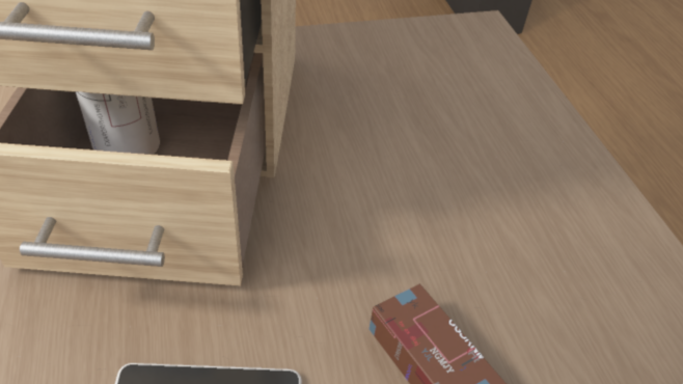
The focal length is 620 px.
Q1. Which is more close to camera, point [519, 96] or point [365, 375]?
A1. point [365, 375]

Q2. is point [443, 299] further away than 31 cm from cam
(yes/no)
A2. yes

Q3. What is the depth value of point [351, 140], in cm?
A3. 68.4 cm

